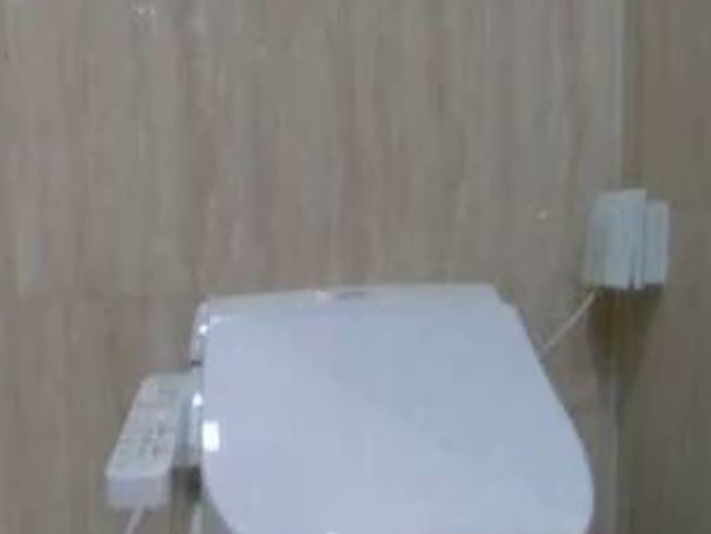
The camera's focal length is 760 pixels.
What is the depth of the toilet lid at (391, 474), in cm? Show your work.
Real span: about 35.1 cm
Edges: (204, 482), (586, 466)
Span in pixels = sqrt((586 - 204)^2 + (482 - 466)^2) = 382 px
Depth = focal length * real span / span in pixels = 760 * 35.1 / 382 = 69.8 cm
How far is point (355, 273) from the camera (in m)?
1.28
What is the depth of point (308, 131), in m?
1.26
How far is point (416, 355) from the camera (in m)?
0.87
